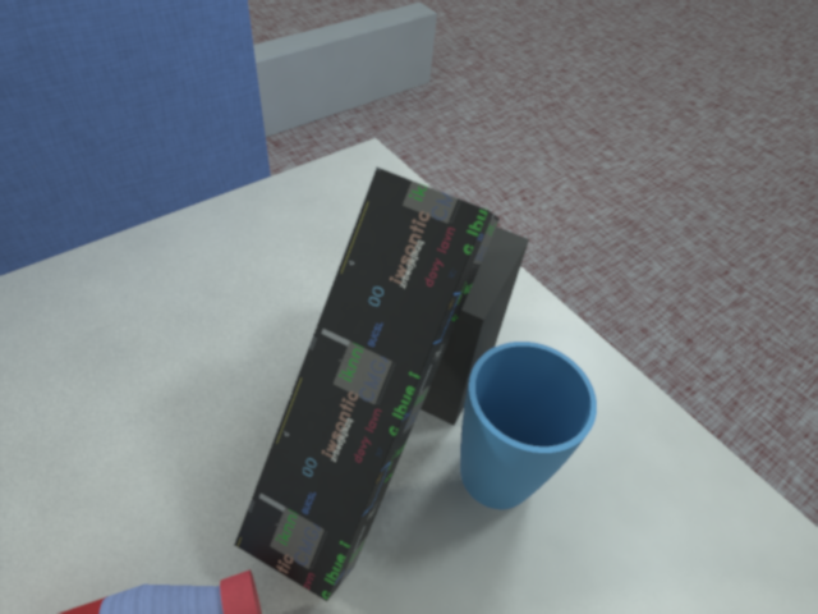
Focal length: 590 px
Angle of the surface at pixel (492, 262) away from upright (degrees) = 90
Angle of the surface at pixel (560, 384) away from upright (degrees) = 3
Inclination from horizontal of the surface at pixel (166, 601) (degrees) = 34
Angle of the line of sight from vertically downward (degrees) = 40
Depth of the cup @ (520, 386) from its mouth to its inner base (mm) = 85
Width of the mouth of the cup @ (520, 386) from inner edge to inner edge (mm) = 53
